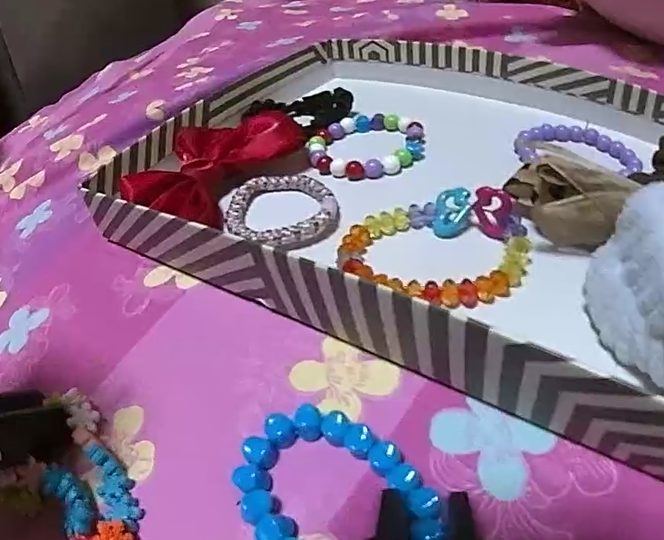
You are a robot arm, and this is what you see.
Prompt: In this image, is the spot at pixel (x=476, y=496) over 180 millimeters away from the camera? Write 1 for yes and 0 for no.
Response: 0

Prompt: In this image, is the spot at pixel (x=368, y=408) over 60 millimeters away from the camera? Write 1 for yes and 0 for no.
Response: 1

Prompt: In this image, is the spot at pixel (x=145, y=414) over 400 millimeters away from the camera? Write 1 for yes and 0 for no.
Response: 0

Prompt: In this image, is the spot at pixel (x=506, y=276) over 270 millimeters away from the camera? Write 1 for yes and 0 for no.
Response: 0

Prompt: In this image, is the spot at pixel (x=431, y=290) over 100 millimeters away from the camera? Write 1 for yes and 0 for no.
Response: 1

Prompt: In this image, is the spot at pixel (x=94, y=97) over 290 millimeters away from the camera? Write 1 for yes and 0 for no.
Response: 1

